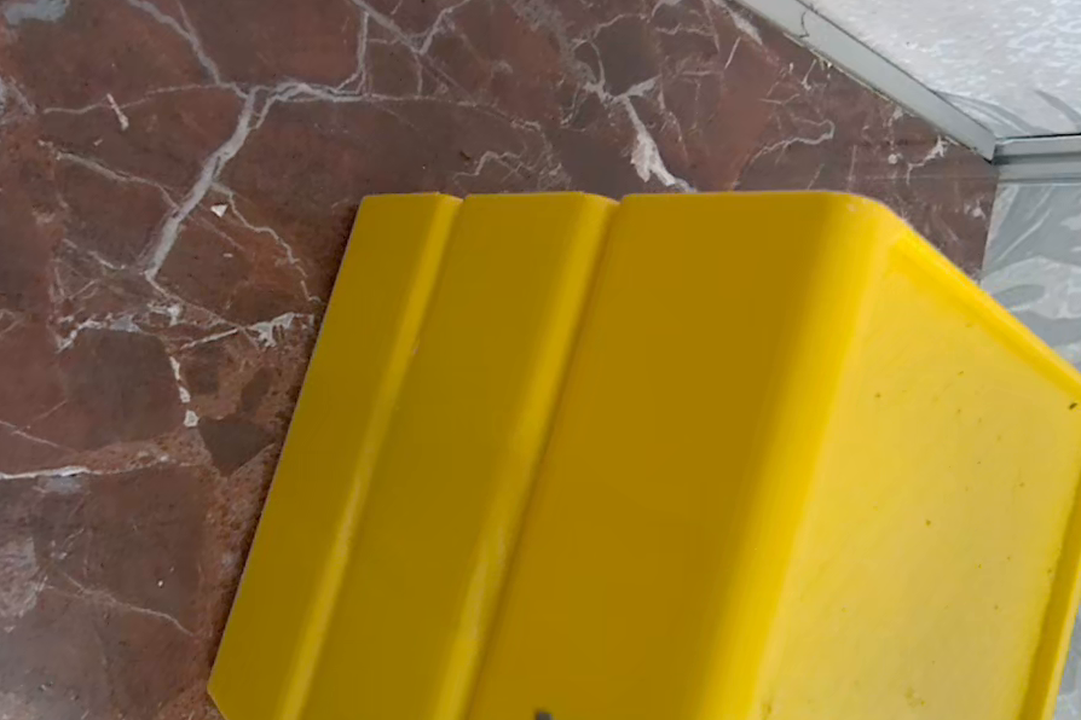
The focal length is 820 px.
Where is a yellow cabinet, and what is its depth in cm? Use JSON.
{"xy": [738, 472], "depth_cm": 17.0}
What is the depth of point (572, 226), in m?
0.231
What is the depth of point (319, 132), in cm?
34.3
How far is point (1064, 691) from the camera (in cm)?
67.5
